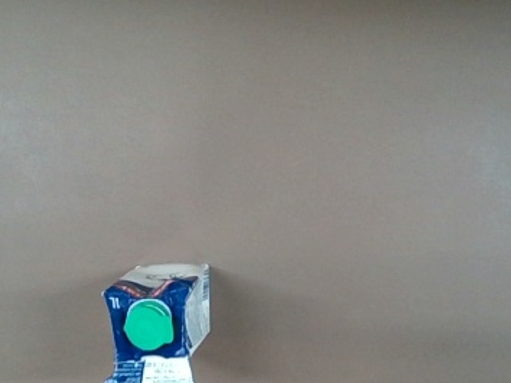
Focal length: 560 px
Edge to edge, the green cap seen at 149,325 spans 3 centimetres.
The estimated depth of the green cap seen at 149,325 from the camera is 37 centimetres.
